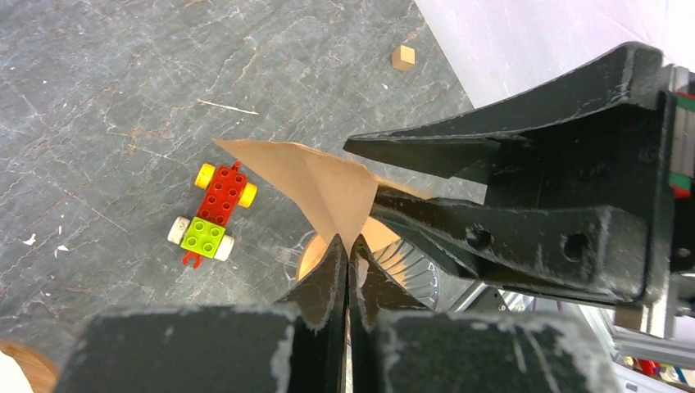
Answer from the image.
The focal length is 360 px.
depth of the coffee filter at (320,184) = 145 millimetres.
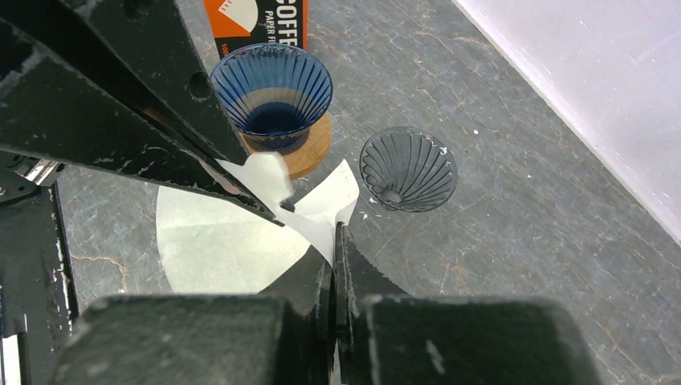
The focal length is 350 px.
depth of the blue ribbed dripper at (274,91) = 314 millimetres.
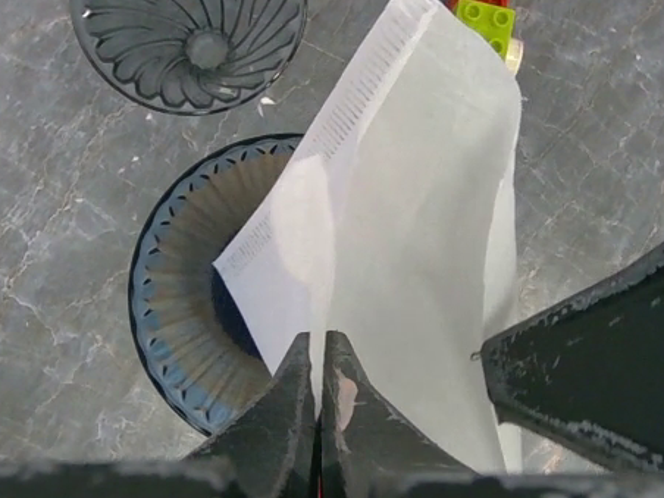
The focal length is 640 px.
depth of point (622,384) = 89 millimetres.
